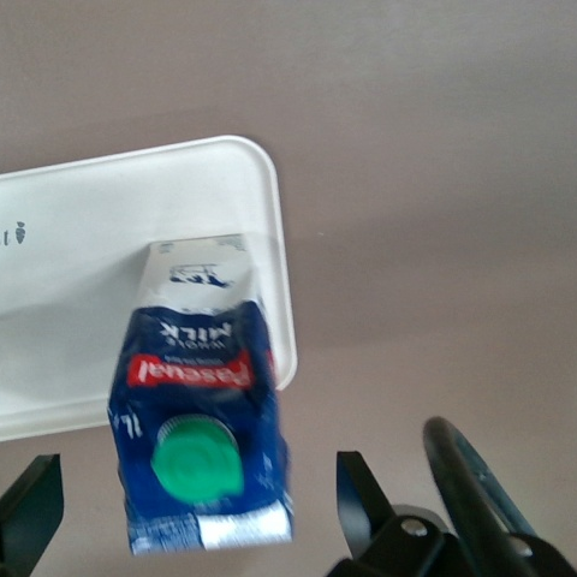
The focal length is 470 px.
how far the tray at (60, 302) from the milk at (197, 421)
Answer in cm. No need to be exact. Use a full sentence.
A string stretched from the tray to the milk would measure 23cm.
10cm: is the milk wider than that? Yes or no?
No
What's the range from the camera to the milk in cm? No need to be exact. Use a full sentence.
The estimated depth of the milk from the camera is 18cm.
